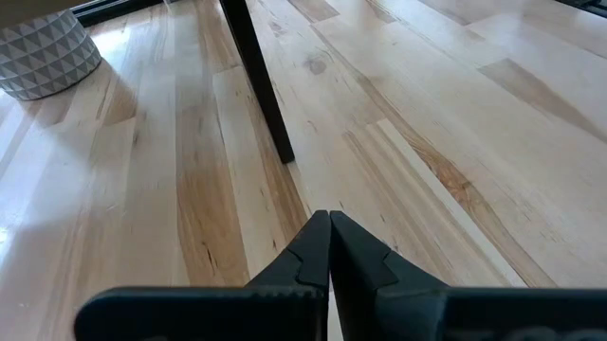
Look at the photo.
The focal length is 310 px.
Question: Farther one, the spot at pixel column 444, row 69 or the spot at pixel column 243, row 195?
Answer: the spot at pixel column 444, row 69

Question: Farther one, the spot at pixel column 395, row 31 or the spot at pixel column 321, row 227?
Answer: the spot at pixel column 395, row 31

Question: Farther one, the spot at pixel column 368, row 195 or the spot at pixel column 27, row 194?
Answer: the spot at pixel column 27, row 194

